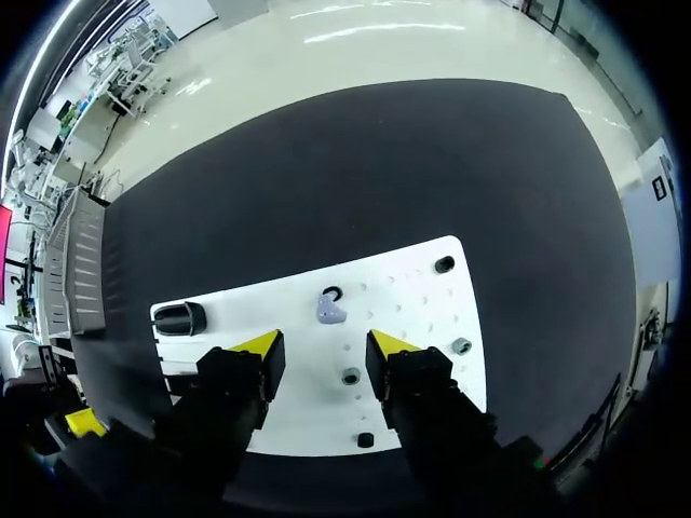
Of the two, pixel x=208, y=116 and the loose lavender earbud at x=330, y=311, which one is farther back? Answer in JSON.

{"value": "pixel x=208, y=116"}

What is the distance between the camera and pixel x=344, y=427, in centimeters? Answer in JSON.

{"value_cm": 13.7}

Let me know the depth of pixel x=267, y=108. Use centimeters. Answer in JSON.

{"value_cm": 21.8}

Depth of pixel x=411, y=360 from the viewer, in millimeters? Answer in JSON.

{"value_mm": 86}

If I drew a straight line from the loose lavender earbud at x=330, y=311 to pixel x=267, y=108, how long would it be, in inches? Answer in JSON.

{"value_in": 9.1}

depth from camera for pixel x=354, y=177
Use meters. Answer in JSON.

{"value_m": 0.178}

